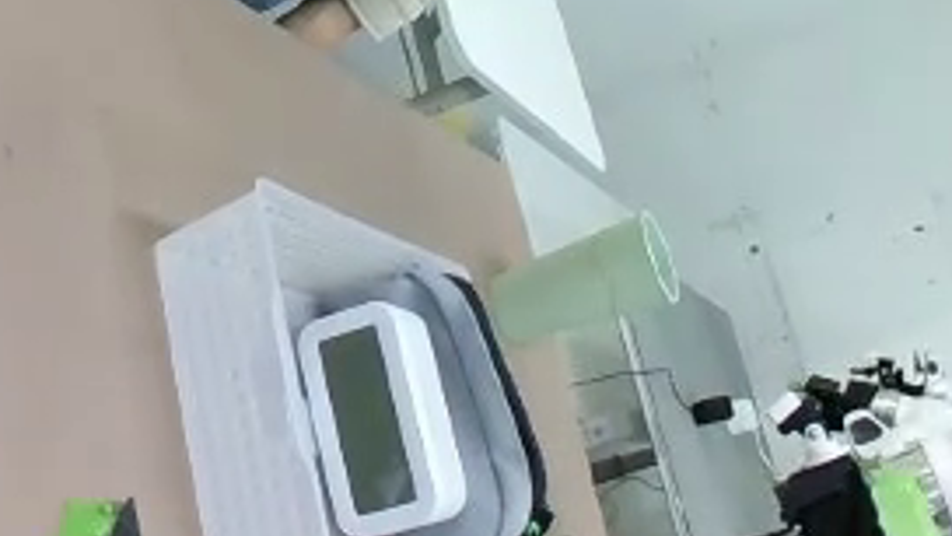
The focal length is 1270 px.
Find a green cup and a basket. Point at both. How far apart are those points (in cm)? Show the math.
Green cup: at (589, 278), depth ≈ 110.3 cm
Basket: at (215, 422), depth ≈ 62.0 cm
Gap across the image ≈ 26.2 cm
Depth gap = 110.3 - 62.0 = 48.3 cm
Straight-line distance = √(gap across the image² + depth gap²) = √(26.2² + 48.3²) = 54.9 cm
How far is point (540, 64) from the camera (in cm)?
168.5
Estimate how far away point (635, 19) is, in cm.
402.1
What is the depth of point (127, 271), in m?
0.635
